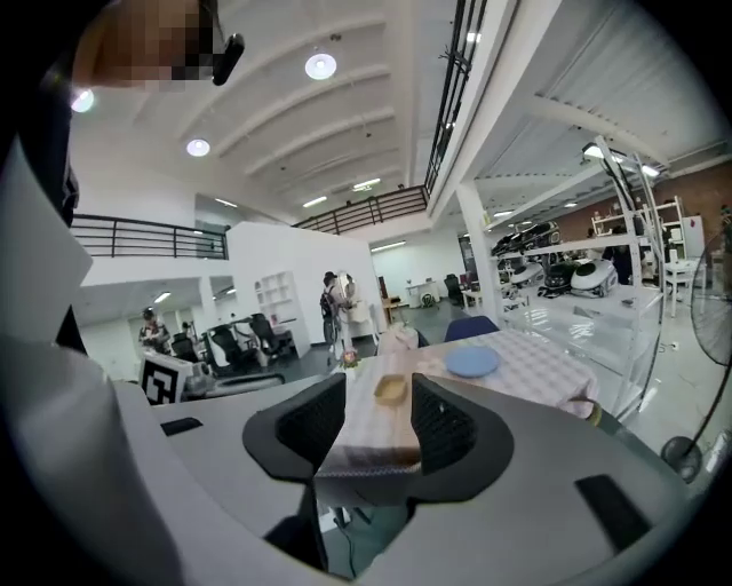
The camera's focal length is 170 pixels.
how far away is the spot at column 371, row 152 from the camera in this shot
Approximately 5.37 m
how about the container at column 391, row 390, is it farther than 0.9 m from the camera
If it isn't there, say "null".
No
Is the spot at column 230, row 175 nearer the camera than the spot at column 451, row 371, or is it the reverse?
The spot at column 451, row 371
